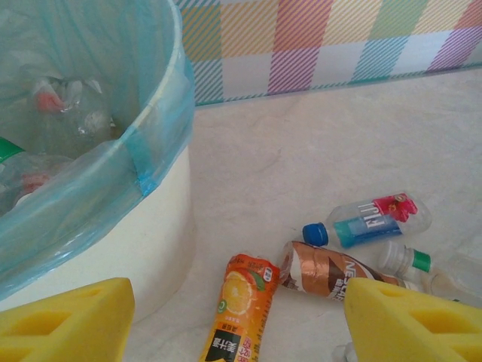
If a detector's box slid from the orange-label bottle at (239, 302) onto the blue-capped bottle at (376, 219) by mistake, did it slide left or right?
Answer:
right
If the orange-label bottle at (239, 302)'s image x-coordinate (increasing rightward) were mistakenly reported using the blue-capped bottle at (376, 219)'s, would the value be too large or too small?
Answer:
too large
